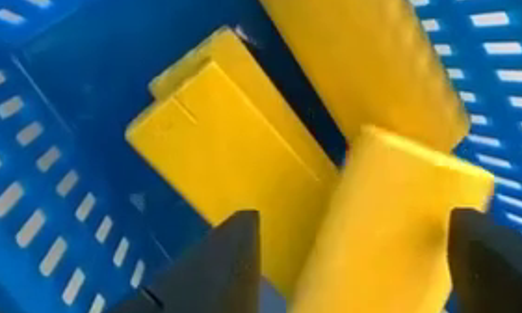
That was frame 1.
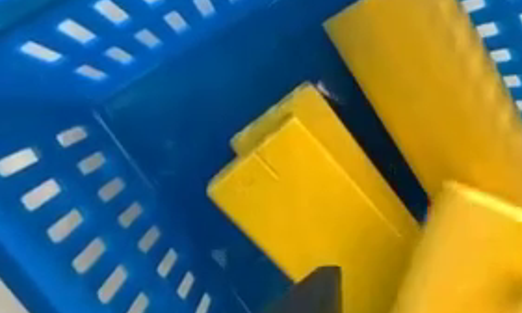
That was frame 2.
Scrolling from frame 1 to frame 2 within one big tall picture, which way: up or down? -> Up
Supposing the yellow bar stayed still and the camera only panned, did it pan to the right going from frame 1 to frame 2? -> No
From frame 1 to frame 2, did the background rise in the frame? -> No
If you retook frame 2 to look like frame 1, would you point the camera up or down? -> Down
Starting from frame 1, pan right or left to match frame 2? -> Left
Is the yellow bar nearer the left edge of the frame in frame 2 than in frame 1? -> No
